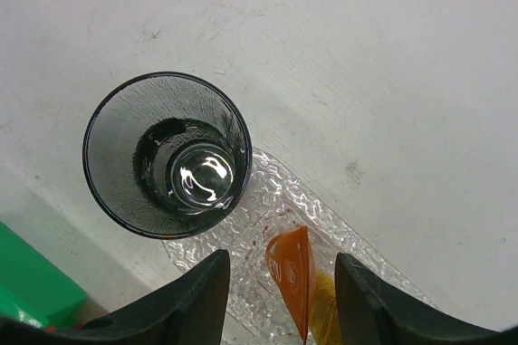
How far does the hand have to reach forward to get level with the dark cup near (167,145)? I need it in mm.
It's 110mm.
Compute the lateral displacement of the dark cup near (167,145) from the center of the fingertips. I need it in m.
Approximately 0.078m left.
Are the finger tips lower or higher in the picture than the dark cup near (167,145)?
The finger tips are lower in the picture.
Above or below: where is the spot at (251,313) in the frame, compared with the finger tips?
In the frame, the spot at (251,313) is below the finger tips.
